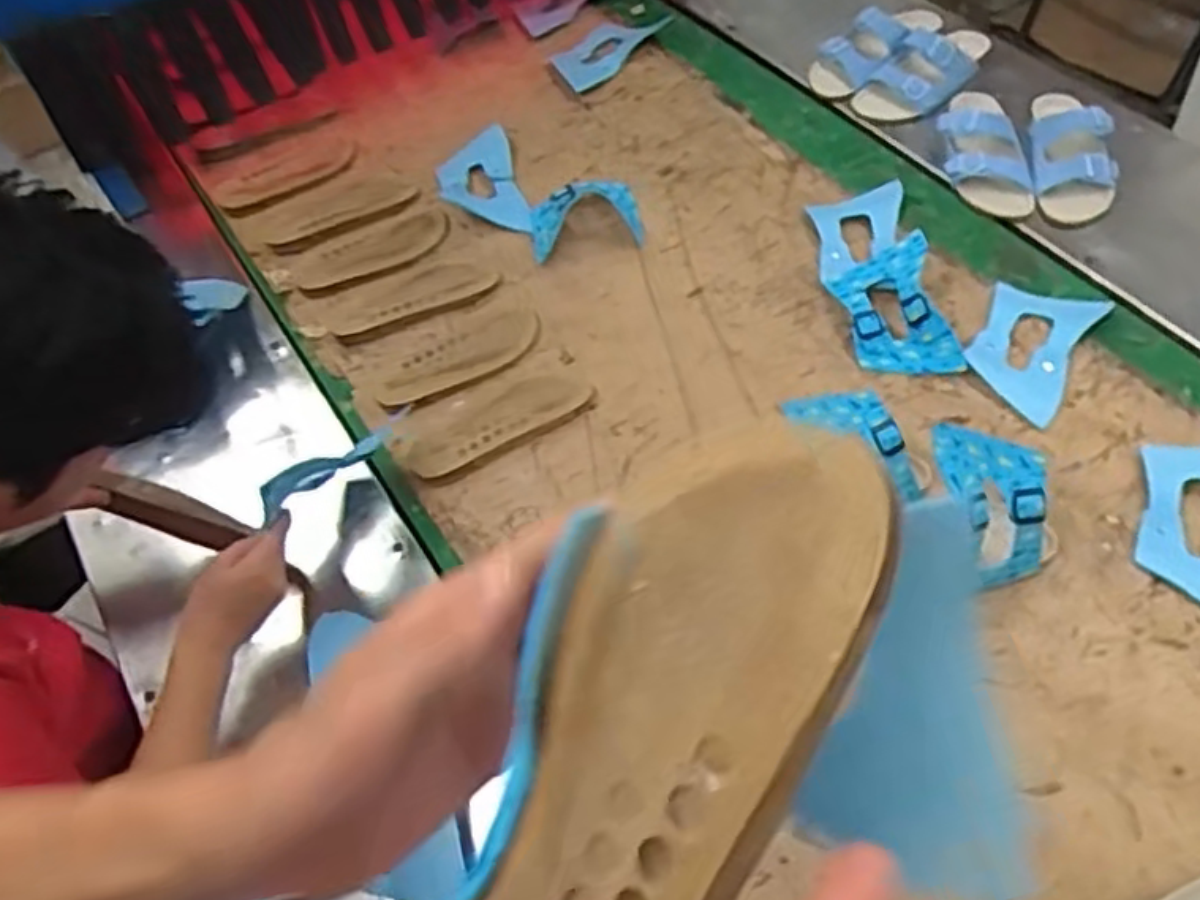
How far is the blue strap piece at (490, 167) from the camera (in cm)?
133.6
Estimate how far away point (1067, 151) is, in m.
1.204
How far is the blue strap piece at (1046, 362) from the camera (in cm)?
107.1
